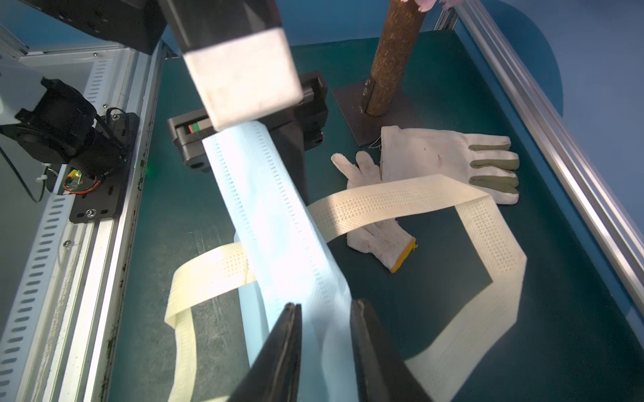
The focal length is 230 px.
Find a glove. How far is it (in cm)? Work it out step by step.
Pixel: (473, 158)
Opposite edges: (381, 158), (509, 170)
Size in the image = √((509 - 381)² + (170 - 158)²) = 129 px
Real size ≈ 24.6 cm
Distance = focal length × real size / size in the image = 230 × 24.6 / 129 = 43.9 cm
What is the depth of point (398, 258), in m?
0.354
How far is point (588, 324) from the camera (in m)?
0.333
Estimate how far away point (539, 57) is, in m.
0.418
